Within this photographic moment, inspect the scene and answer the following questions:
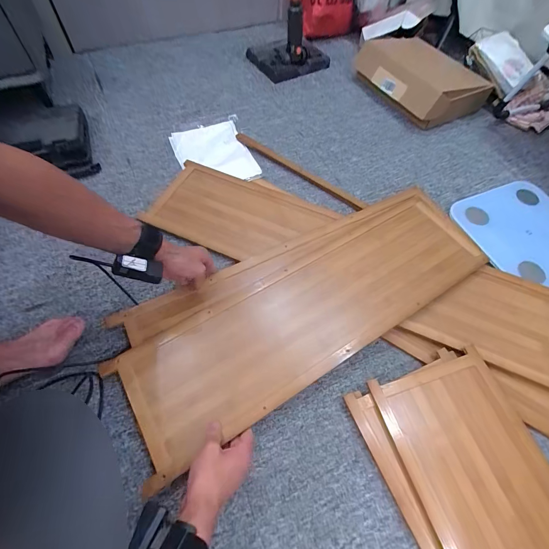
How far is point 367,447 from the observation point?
54.2 centimetres

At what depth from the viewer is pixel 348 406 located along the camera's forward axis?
55.8cm

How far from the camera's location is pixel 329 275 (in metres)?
0.68

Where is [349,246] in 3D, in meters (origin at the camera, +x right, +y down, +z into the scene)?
(0.170, -0.064, 0.716)

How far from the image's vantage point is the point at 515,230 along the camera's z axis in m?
0.78

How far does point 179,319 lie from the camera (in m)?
0.62

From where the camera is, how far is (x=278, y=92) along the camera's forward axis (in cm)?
103.0

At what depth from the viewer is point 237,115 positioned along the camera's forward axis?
98.8cm

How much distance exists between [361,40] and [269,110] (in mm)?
578

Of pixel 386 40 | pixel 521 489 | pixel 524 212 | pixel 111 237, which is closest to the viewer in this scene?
pixel 111 237

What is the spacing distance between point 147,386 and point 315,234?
46.2 cm

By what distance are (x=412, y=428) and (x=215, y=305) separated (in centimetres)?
41.7

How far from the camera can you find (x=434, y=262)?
0.70 metres

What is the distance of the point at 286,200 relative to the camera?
0.80 meters

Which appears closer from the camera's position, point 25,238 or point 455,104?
point 25,238

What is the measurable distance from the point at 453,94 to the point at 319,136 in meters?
0.41

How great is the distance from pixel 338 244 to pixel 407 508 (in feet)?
1.61

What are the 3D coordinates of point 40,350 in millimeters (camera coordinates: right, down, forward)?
(-402, 130, 544)

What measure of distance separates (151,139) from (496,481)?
3.463 feet

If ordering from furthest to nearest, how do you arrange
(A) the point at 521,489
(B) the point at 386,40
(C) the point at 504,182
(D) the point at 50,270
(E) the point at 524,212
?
(B) the point at 386,40 > (C) the point at 504,182 > (E) the point at 524,212 > (D) the point at 50,270 > (A) the point at 521,489

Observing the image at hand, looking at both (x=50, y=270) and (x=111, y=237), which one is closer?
(x=111, y=237)

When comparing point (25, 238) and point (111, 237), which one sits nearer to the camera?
point (111, 237)

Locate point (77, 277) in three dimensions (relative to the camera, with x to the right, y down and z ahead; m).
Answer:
(-0.415, 0.006, 0.667)
